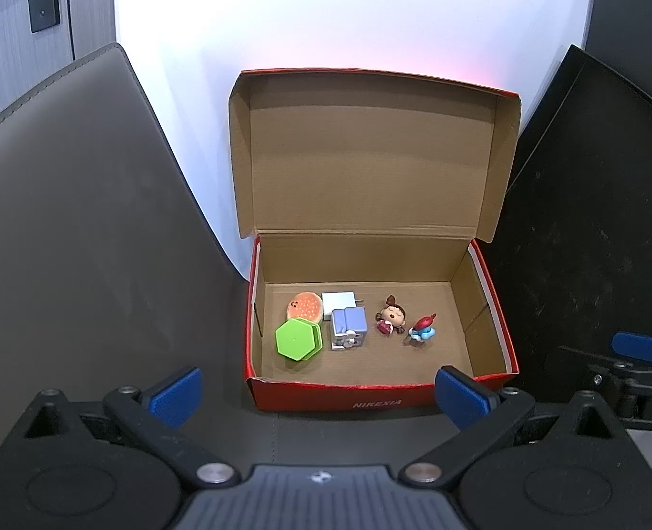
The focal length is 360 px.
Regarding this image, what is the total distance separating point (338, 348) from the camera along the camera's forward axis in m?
0.461

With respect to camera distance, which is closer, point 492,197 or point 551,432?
point 551,432

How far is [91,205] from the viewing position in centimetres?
20.6

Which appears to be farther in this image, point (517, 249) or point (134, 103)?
point (517, 249)

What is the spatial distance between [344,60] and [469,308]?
0.363 metres

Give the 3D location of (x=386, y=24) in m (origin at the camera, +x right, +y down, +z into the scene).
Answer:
(0.063, -0.251, 0.301)

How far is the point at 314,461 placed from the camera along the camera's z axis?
36.9 centimetres

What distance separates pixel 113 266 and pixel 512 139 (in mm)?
425

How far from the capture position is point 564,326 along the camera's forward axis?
33.7 centimetres

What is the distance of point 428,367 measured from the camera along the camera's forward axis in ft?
1.499

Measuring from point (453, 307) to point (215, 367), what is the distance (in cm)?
35.4

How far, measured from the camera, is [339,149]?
1.299 ft

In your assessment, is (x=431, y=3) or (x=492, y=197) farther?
(x=492, y=197)

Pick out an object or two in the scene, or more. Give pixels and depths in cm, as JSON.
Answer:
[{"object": "red cardboard box", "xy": [383, 398], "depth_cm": 36.3}, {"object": "dark mat", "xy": [84, 269], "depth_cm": 19.3}, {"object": "pale blue boxy toy", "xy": [348, 328], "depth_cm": 44.5}, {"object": "burger-looking toy", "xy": [305, 306], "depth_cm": 47.5}, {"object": "white charger plug", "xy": [338, 299], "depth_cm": 49.7}, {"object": "green hexagon block", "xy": [298, 341], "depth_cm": 41.6}]

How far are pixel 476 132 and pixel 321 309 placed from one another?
30.9 centimetres

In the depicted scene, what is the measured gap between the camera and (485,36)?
302 mm

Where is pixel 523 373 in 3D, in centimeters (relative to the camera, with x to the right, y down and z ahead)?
(25.9, 13.6, 39.3)

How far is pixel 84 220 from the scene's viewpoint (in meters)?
0.196
